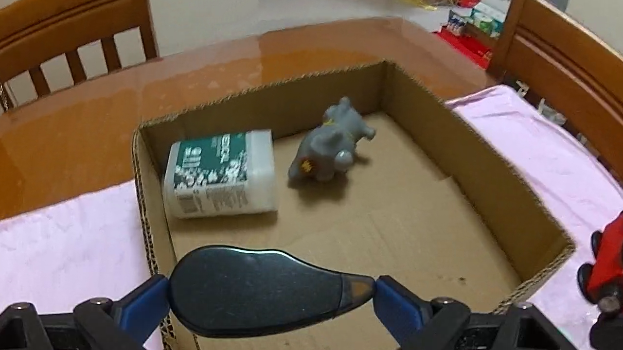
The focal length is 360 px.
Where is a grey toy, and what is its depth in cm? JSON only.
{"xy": [327, 149], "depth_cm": 26.6}
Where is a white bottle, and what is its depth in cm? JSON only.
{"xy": [224, 173], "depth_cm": 25.5}
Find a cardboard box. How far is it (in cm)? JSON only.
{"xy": [429, 208], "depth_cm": 27.5}
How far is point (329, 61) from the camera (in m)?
0.47
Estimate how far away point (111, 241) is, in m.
0.28
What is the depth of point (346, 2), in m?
2.60
